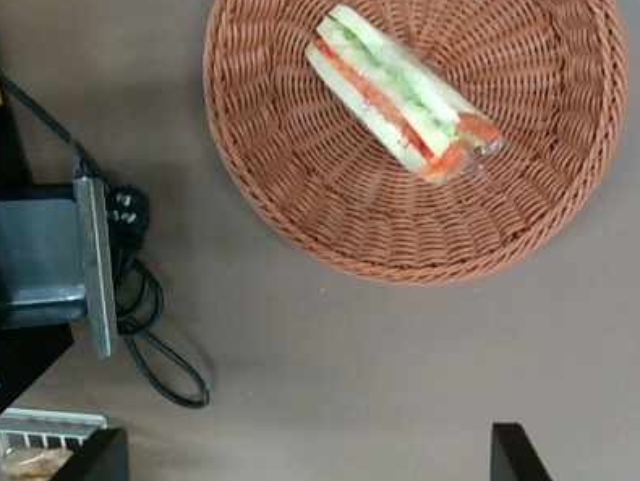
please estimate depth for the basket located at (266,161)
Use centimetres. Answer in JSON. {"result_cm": 48.6}
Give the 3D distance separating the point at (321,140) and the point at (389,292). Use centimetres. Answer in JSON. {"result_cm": 14.5}
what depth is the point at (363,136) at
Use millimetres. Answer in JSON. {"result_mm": 489}
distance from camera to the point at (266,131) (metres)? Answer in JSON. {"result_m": 0.485}
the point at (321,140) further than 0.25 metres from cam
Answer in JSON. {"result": true}
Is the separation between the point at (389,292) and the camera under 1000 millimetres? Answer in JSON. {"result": true}
